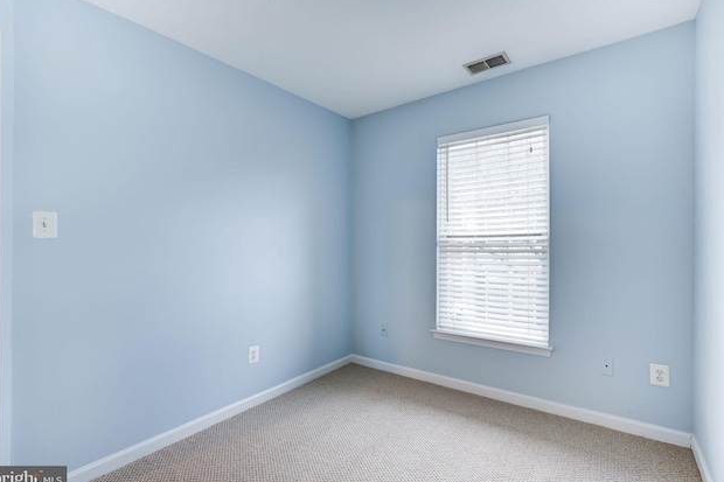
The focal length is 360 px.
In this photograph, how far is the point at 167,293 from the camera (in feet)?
7.02

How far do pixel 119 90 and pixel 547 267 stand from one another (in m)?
2.81

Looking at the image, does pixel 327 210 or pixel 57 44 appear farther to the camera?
pixel 327 210

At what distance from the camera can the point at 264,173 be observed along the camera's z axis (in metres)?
2.74

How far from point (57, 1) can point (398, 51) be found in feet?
5.93

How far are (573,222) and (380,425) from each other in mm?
1839

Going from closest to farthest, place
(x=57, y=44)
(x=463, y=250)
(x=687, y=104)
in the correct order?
1. (x=57, y=44)
2. (x=687, y=104)
3. (x=463, y=250)

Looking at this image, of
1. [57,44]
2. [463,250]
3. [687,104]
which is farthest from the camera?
[463,250]

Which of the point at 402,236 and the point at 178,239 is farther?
the point at 402,236

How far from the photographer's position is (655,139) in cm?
214

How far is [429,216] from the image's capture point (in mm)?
3072

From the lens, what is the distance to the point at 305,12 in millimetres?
1960

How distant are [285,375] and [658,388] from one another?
248 cm

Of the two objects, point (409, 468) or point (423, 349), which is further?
point (423, 349)

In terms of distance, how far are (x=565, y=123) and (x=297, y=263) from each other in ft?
7.28

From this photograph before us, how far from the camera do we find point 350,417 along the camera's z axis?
8.07ft

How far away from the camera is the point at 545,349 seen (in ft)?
8.07

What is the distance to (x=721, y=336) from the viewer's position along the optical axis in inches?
60.3

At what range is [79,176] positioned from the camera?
179cm

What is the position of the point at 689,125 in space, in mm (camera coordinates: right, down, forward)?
(1840, -649, 2050)

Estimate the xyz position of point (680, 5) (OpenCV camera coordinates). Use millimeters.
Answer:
(1665, -1234, 1913)

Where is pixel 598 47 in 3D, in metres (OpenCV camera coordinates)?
(1.49, -1.22, 2.30)

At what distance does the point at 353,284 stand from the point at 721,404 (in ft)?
8.55
